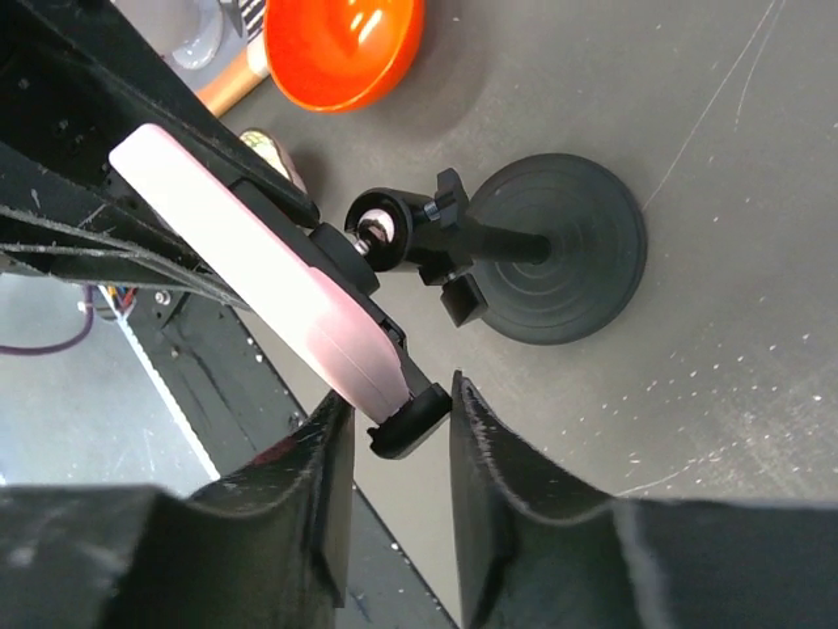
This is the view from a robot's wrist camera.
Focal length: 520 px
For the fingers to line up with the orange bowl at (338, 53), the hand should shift 0.05 m left.
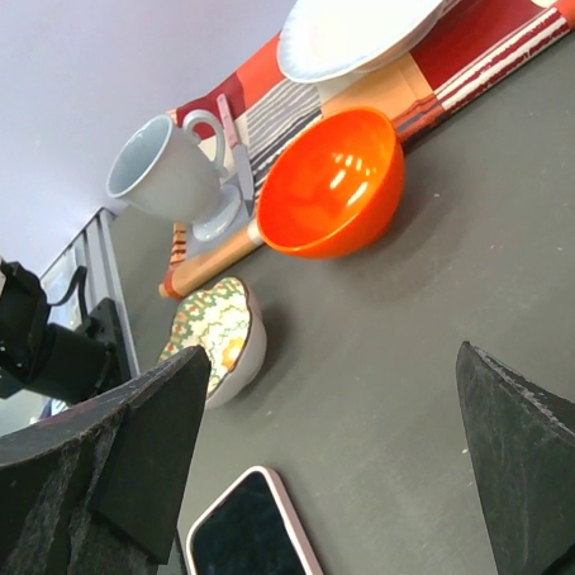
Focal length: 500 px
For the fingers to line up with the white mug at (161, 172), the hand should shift 0.15 m left.
